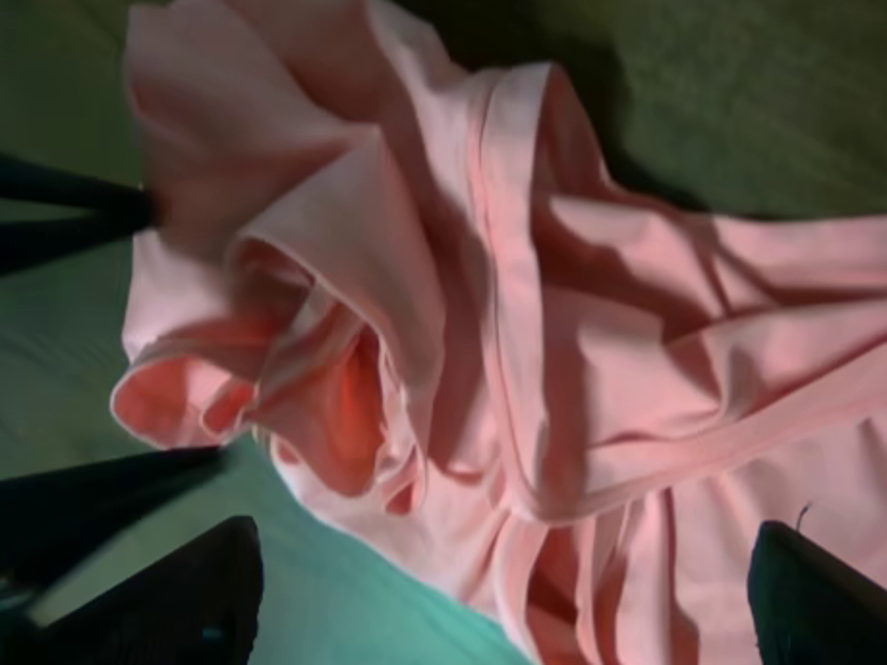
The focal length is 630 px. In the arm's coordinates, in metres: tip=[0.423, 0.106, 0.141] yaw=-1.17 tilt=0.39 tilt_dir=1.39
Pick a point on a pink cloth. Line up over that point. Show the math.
Pink cloth: pixel (561, 374)
Going straight down, the gripper lands at: (628, 368)
Error right in the picture ≈ -0.022 m
Error up in the picture ≈ -0.003 m
Picture right, in the arm's axes = (cos(yaw), sin(yaw)) = (cos(-1.17), sin(-1.17)) = (0.390, -0.921)
Picture up, in the arm's axes = (-sin(yaw), cos(yaw)) = (0.921, 0.390)
Move = error right * picture right + error up * picture up = -0.022 * (0.390, -0.921) + (-0.003) * (0.921, 0.390) = (-0.011, 0.019) m
Target = tip + move = (0.423, 0.106) + (-0.011, 0.019) = (0.412, 0.125) m
Length of the move = sqrt((-0.011)^2 + 0.019^2) = 0.022 m
Lined up before the move (within 0.02 m)? 0.022 >= 0.02, so no
